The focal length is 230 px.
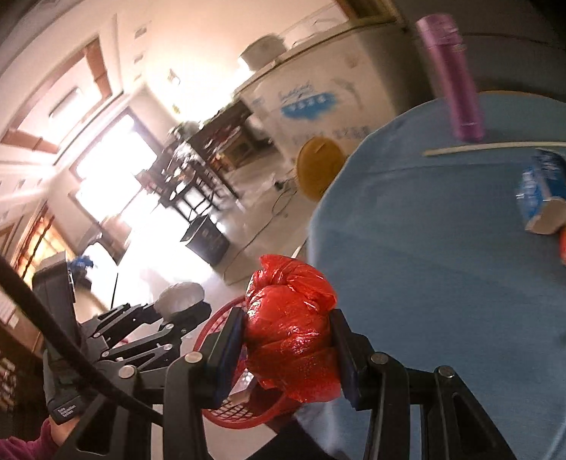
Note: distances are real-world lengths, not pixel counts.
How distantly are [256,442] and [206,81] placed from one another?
3725 millimetres

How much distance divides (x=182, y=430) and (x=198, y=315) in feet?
0.503

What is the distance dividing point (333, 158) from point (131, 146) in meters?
5.332

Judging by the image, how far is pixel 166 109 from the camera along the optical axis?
4.522 m

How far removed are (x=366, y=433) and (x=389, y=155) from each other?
411mm

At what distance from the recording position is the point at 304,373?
0.283 ft

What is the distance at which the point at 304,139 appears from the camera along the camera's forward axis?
56.56 inches

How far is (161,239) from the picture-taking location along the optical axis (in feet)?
9.882

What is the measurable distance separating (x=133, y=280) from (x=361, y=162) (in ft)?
10.852

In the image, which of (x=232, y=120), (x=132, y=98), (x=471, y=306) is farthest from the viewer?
(x=132, y=98)

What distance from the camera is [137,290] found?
2395 millimetres

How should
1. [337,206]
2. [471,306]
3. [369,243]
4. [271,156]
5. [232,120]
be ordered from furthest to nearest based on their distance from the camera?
1. [271,156]
2. [232,120]
3. [337,206]
4. [369,243]
5. [471,306]

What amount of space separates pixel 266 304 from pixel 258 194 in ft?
6.651

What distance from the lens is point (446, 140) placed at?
0.323m

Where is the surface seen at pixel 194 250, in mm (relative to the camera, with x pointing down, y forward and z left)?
(138, 1566, 622)

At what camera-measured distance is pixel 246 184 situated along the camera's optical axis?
2.471 metres

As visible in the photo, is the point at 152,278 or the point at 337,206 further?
the point at 152,278

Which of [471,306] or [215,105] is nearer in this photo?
[471,306]

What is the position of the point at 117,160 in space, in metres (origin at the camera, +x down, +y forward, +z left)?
(-1.719, 4.287, 3.848)

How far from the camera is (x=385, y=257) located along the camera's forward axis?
0.247 metres

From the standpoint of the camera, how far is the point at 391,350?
6.80 inches

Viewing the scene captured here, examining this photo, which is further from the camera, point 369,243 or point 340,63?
point 340,63

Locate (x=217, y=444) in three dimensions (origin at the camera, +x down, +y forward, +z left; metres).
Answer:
(0.908, 0.651, 0.286)
